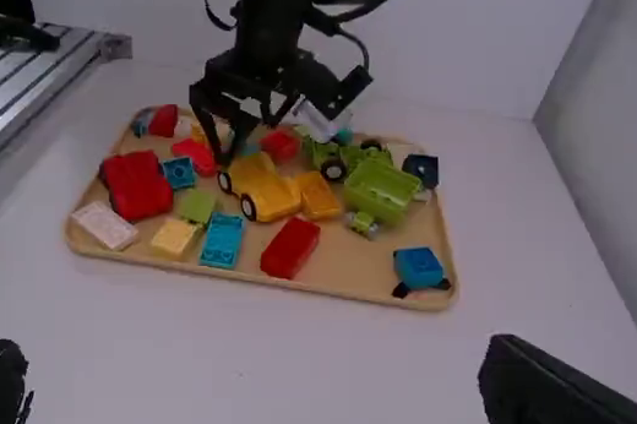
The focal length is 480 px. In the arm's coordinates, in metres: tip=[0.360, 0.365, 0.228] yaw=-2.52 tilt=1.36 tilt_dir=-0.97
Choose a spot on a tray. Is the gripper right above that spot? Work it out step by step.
Tray: pixel (337, 294)
Where the gripper would land: below the picture
Gap right in the picture ≈ 0.098 m
Gap up in the picture ≈ 0.229 m
Picture right, in the arm's axes = (cos(yaw), sin(yaw)) = (cos(-2.52), sin(-2.52)) = (-0.813, -0.582)
Picture up, in the arm's axes = (-sin(yaw), cos(yaw)) = (0.582, -0.813)
Move = gap right · picture right + gap up · picture up = 0.098 · (-0.813, -0.582) + 0.229 · (0.582, -0.813) = (0.054, -0.243) m
Target = tip + move = (0.360, 0.365) + (0.054, -0.243) = (0.414, 0.122) m
Length of the move = √(0.054² + (-0.243)²) = 0.249 m
Lined up (within 0.02 m)? 0.249 ≥ 0.02, so no
